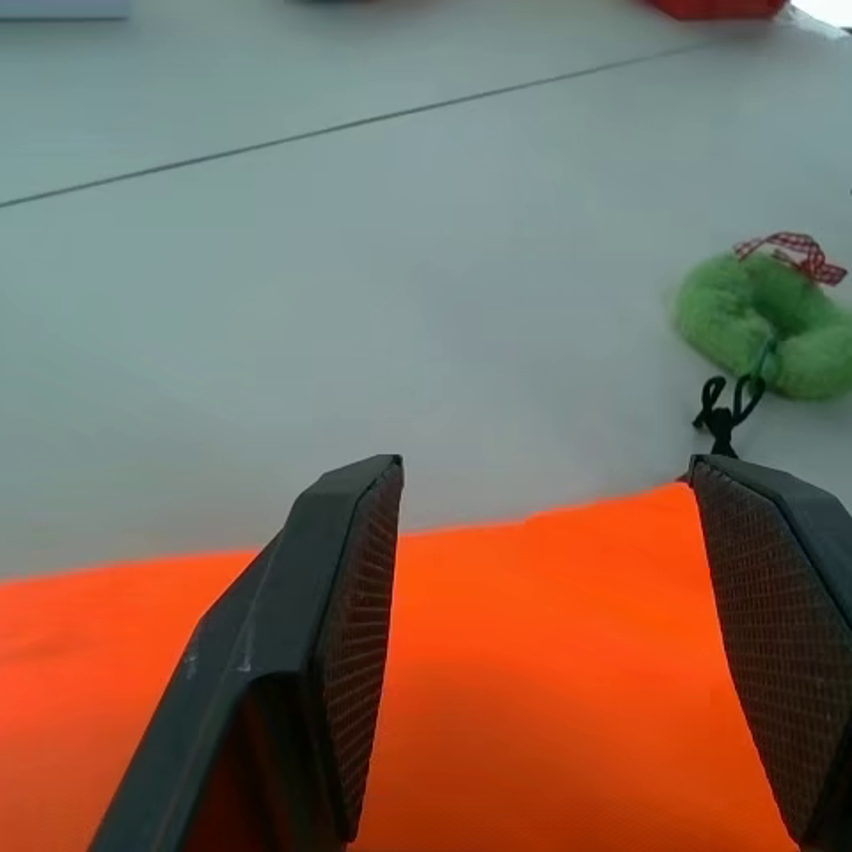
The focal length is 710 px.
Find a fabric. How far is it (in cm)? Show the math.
Position in the image: (733, 306)
Endpoints: (698, 268), (849, 389)
Size in the image = sqrt((849 - 698)**2 + (389 - 268)**2) = 193 px
True size ~ 7.0 cm
Depth = focal length * true size / size in the image = 710 * 7.0 / 193 = 25.8 cm
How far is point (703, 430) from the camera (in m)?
0.230
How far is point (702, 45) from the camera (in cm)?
50.5
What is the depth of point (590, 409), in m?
0.222
